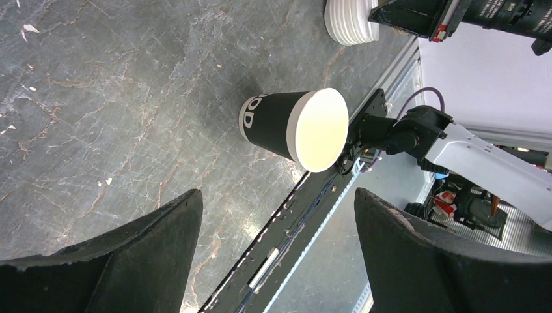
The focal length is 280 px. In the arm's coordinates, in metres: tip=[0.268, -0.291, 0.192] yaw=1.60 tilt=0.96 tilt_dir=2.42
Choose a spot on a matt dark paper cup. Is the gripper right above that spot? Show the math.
Matt dark paper cup: at (293, 123)
Spot straight below the gripper: (148, 144)
Gap right in the picture ~ 0.098 m
Gap up in the picture ~ 0.021 m
Picture right, in the arm's axes = (cos(yaw), sin(yaw)) = (cos(1.60), sin(1.60)) = (-0.029, 1.000)
Picture up, in the arm's axes = (-sin(yaw), cos(yaw)) = (-1.000, -0.029)
Move = gap right * picture right + gap up * picture up = 0.098 * (-0.029, 1.000) + 0.021 * (-1.000, -0.029) = (-0.024, 0.097) m
New position = tip + move = (0.268, -0.291) + (-0.024, 0.097) = (0.244, -0.194) m
Distance to move = sqrt((-0.024)**2 + 0.097**2) = 0.100 m
Lined up (within 0.02 m)? 0.100 >= 0.02, so no
